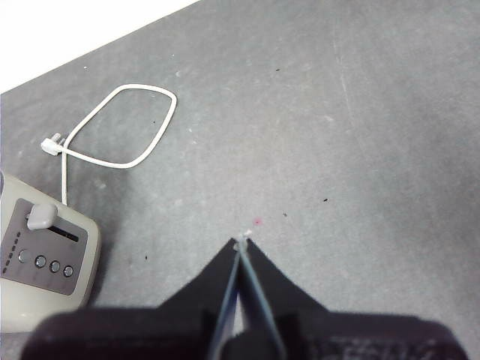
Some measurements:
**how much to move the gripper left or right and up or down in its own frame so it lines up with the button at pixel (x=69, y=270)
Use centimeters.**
left by 20.7cm, down by 17.2cm

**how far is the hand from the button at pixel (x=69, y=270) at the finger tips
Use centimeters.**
about 34.7cm

